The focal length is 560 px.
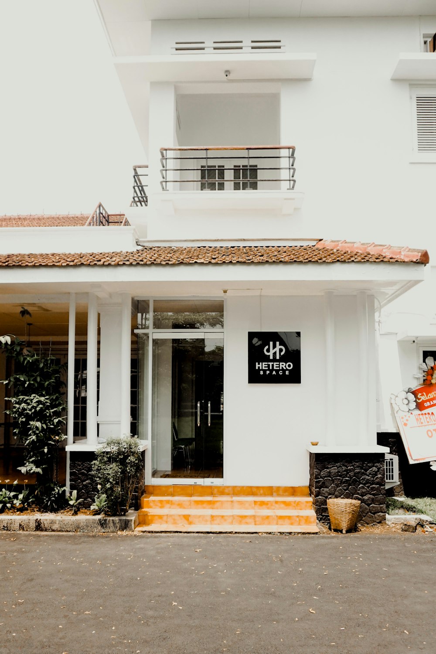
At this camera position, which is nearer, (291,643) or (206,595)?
(291,643)

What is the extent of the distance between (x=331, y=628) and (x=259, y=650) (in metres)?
0.77

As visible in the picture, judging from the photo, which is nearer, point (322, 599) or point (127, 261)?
point (322, 599)

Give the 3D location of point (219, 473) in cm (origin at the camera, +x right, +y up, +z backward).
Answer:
(3, -243, -934)

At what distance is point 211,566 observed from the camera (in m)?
6.72

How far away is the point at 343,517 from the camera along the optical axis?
8.16 m

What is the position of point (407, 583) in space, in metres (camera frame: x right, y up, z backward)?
(2.07, -2.79, -6.11)

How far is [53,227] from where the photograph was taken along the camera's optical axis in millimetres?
11656

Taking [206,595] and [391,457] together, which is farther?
[391,457]

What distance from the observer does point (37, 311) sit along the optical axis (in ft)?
35.2

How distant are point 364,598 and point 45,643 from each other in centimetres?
308

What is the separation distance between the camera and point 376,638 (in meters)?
4.81

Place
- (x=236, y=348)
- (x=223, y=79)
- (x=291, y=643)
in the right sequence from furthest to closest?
(x=223, y=79) > (x=236, y=348) > (x=291, y=643)

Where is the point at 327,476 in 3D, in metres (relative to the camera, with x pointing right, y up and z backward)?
(1.68, -2.30, -8.64)

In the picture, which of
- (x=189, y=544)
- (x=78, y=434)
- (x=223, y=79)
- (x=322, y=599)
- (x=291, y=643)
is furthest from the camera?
(x=78, y=434)

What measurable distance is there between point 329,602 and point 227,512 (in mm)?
3250

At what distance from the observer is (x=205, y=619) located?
5168 mm

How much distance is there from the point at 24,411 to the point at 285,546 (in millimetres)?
4440

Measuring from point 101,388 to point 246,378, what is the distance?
245 cm

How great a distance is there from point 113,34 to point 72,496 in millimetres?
10779

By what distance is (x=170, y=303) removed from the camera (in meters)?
9.69

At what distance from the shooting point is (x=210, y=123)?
571 inches

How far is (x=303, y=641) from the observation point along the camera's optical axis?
4750 mm
